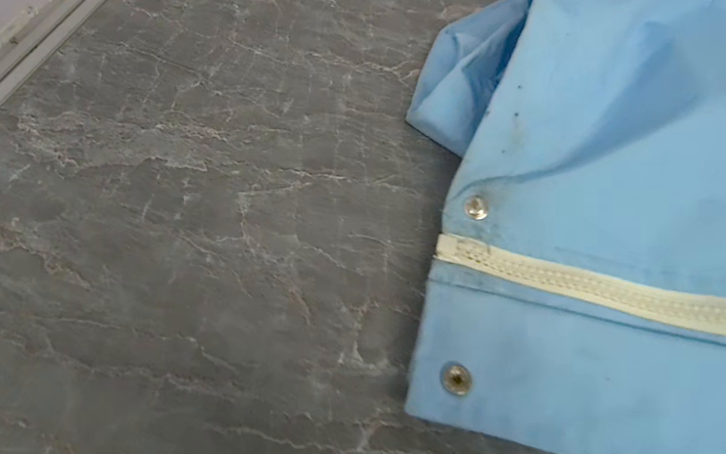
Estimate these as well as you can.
<question>How much distance separates the camera from the spot at pixel <210, 121>? A rough figure will do.</question>
<answer>31 centimeters</answer>
<question>From where this photo was taken, how far away is the spot at pixel <596, 168>? A rough figure will do.</question>
<answer>26 centimeters</answer>
<question>How far from the camera would you say the spot at pixel <526, 363> is? A rough figure will do.</question>
<answer>23 centimeters</answer>
<question>How much distance separates the camera from the spot at pixel <583, 204>? A rough figure will do.</question>
<answer>26 centimeters</answer>
<question>What distance is there between the spot at pixel <596, 168> and the spot at pixel <526, 363>? A rough figure will do.</question>
<answer>8 centimeters</answer>
<question>Range to the spot at pixel <656, 307>? A rough figure will do.</question>
<answer>24 centimeters</answer>
<question>From where this photo was taken, how far away is the spot at pixel <663, 14>? A rough figure will do.</question>
<answer>31 centimeters</answer>
<question>Tell me if the spot at pixel <627, 89> is nearer to the camera than 10 centimeters. Answer yes or no.</question>
<answer>no</answer>
